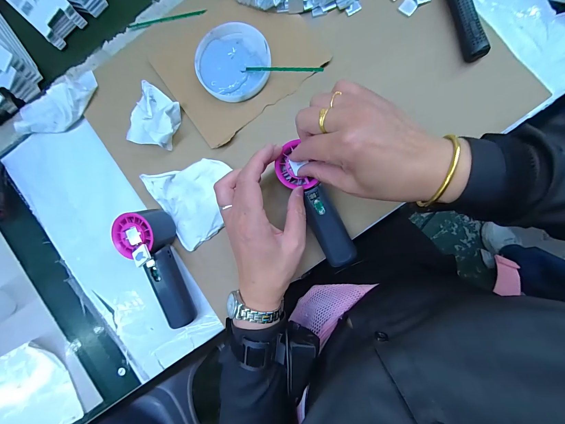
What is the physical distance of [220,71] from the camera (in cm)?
35.3

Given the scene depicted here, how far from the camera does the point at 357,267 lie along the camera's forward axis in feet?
1.466

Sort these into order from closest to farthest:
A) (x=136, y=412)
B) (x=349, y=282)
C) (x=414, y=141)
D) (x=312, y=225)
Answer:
(x=414, y=141), (x=312, y=225), (x=349, y=282), (x=136, y=412)

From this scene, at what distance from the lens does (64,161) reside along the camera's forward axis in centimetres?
37.6

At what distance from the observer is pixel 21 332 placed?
37.4 centimetres

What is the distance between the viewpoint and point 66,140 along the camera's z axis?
0.373 m

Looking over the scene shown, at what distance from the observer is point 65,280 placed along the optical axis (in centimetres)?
36.5

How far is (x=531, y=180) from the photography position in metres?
0.197

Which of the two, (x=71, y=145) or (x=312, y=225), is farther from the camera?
(x=71, y=145)

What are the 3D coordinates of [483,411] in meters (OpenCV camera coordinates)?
(0.116, 0.115, 0.148)

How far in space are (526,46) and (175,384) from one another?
3.192 ft

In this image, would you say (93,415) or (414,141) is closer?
(414,141)

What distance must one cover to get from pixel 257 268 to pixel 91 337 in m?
0.301

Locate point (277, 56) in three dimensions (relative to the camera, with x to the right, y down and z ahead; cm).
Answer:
(-0.7, -21.1, 35.0)

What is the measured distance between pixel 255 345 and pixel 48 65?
1.703 feet

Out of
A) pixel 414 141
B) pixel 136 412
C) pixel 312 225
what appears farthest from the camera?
pixel 136 412

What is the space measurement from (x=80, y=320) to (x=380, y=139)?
0.456 metres

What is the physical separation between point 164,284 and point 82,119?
27.1 cm

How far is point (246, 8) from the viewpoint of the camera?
36.1 cm

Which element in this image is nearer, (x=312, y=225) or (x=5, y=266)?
(x=312, y=225)

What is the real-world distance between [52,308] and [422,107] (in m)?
0.596

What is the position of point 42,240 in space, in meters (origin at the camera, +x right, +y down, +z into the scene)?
(-0.351, 0.042, 0.376)

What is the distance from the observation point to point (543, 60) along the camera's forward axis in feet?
1.061
